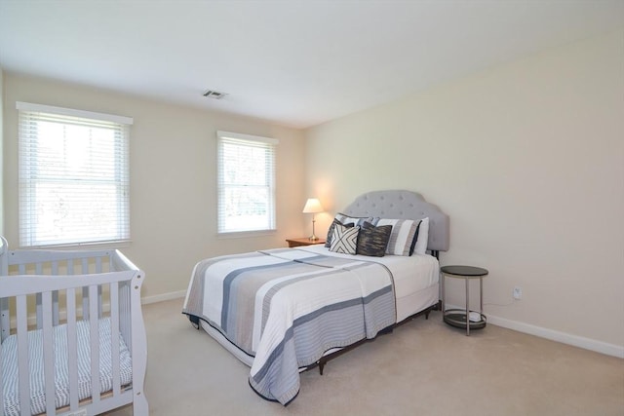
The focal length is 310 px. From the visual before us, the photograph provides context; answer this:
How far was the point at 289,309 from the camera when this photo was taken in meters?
1.93

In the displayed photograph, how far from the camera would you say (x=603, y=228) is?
8.11 feet

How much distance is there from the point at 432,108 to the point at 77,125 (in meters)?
3.95

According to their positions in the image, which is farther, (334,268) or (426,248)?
(426,248)

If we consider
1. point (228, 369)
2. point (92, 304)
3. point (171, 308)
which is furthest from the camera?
point (171, 308)

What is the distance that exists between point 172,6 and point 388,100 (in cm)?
272

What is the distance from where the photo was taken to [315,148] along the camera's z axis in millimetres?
5188

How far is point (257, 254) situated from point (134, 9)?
2.24 m

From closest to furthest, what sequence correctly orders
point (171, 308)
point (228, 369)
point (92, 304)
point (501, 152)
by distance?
1. point (92, 304)
2. point (228, 369)
3. point (501, 152)
4. point (171, 308)

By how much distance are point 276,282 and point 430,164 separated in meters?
2.39

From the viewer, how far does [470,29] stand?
2.34m

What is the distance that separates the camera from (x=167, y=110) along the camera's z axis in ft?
13.0

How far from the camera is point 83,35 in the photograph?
92.8 inches

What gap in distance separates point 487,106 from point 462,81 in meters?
0.41

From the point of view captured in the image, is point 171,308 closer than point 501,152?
No

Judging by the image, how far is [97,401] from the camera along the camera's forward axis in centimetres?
145

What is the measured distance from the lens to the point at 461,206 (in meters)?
3.34

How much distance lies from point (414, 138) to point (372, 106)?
2.66 ft

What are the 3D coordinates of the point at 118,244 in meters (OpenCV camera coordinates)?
(-2.26, 0.42, 3.63)

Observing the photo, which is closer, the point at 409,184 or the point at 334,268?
the point at 334,268

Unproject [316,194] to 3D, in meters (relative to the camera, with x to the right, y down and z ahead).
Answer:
(0.07, -0.23, 5.18)

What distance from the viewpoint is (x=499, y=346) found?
261 centimetres

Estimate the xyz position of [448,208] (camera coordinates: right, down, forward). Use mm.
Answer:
(1508, 0, 3449)
